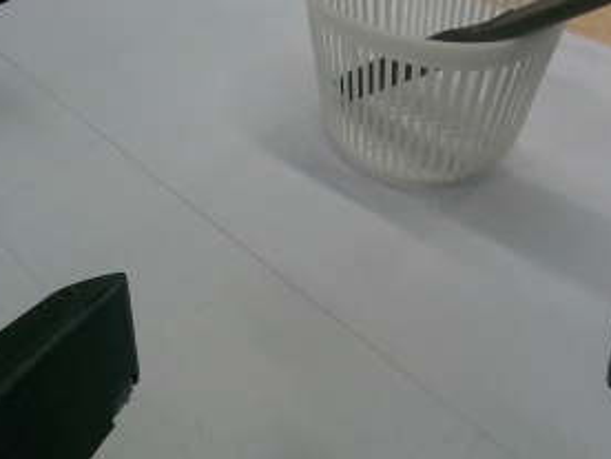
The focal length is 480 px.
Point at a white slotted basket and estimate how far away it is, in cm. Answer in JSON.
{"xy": [426, 100], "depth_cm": 23.4}
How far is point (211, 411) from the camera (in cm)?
22.0
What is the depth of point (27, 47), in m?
0.407
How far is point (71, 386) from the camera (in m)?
0.070
